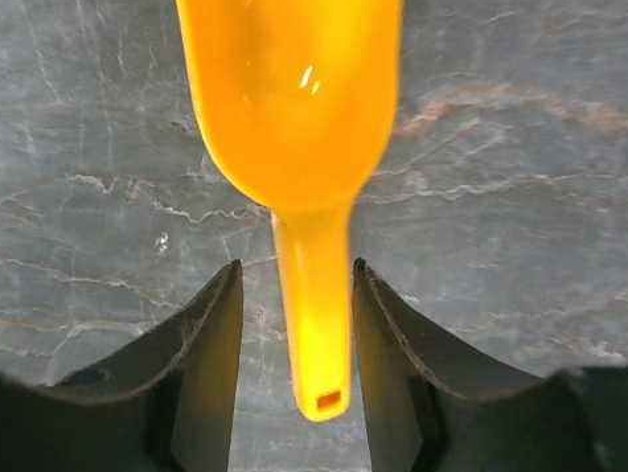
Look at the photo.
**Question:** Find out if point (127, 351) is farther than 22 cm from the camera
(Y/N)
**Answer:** N

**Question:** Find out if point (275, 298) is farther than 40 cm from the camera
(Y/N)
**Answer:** N

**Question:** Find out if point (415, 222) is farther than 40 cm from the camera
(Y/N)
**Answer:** N

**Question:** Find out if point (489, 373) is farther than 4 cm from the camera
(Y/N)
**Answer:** Y

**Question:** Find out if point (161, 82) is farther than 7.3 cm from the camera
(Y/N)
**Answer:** Y

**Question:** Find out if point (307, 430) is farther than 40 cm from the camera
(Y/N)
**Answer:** N

